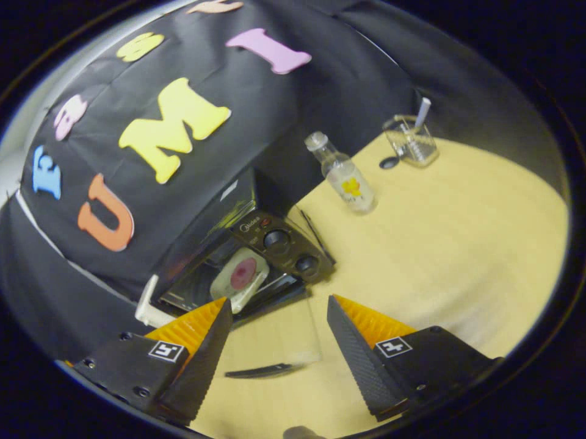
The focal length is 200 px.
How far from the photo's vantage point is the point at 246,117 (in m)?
0.524

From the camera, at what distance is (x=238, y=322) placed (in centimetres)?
35.6

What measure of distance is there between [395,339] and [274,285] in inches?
10.82

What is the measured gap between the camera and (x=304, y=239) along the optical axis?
25.7 cm

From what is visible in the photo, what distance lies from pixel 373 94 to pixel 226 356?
3.339 feet

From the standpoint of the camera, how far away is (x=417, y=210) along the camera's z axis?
11.46 inches

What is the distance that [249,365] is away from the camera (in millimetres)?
253

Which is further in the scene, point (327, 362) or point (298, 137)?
point (298, 137)

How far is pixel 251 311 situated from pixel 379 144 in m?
0.617

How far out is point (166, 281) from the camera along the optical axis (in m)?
0.278

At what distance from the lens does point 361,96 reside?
21.52 inches

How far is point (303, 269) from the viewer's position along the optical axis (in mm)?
276

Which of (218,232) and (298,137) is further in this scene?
(298,137)

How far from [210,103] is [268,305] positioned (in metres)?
0.657

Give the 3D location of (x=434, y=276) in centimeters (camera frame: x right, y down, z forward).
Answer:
(19.3, 8.3, 19.8)

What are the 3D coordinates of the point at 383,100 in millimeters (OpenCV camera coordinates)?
(371, -530, 562)

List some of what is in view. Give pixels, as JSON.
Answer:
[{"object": "wire holder", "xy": [412, 141]}, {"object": "plate", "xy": [241, 278]}, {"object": "clear bottle", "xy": [343, 177]}]

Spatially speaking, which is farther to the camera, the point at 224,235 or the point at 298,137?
the point at 298,137
